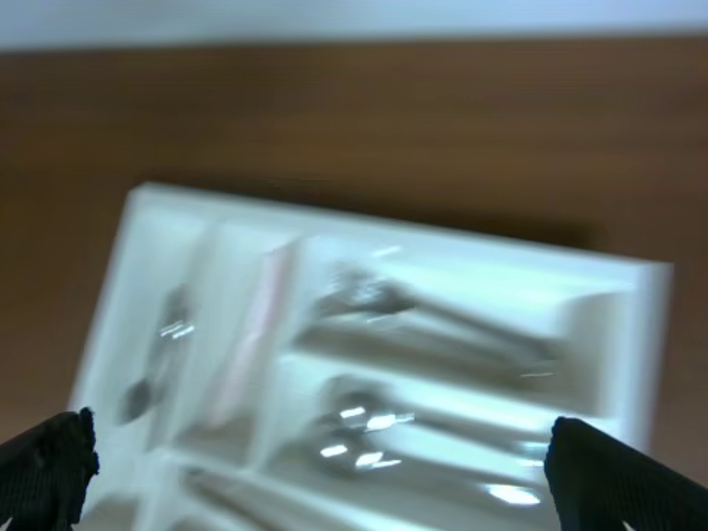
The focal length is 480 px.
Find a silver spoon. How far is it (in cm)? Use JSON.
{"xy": [347, 456], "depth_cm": 40.0}
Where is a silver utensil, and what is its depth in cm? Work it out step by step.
Pixel: (145, 393)
Opposite edges: (135, 419), (186, 301)
Apparent span = √((186 - 135)² + (419 - 301)²) = 129 px
Actual span ≈ 12.2 cm
Depth = focal length · actual span / apparent span = 480 · 12.2 / 129 = 45.4 cm
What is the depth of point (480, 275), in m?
0.381
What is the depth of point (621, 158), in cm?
39.9
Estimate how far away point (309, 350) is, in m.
0.402
